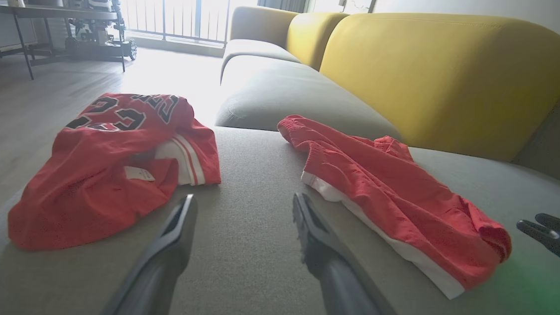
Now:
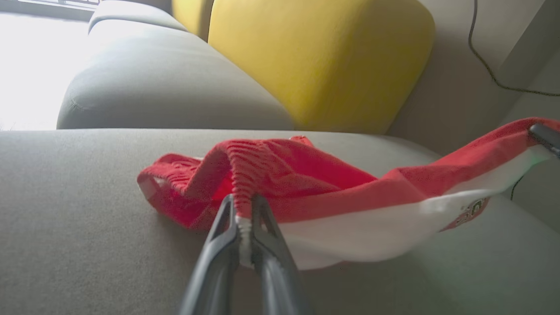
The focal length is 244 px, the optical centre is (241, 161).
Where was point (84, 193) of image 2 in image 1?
[265, 158]
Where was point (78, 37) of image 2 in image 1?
[209, 69]
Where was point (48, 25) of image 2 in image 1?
[187, 60]
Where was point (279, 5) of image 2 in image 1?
[397, 39]
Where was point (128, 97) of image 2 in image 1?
[268, 111]
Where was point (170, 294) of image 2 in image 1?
[327, 214]
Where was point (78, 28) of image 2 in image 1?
[208, 62]
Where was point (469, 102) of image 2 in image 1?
out of view
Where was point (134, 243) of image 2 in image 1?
[301, 186]
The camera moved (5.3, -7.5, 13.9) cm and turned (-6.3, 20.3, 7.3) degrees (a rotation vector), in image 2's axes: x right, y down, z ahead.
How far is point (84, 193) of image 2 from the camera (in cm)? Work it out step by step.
Same point in image 1: (265, 158)
Lens distortion: small
Corrected for the turn = (265, 158) rotated by (6.3, -20.3, -7.3) degrees = (175, 133)
Parallax in x = 175 - 84 = 91 px
Pixels from centre = 175 - 241 = -66 px
Depth = (focal length * move right - pixels from centre * move ahead) / parallax = (244 * 5.3 - (-66) * 13.9) / 91 = (1293.2 - (-917.4)) / 91 = 2210.6 / 91 = 24.3 cm
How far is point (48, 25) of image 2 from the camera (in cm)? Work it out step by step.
Same point in image 1: (187, 60)
Lens distortion: too large to triangulate
Estimated depth ~ 210.9 cm
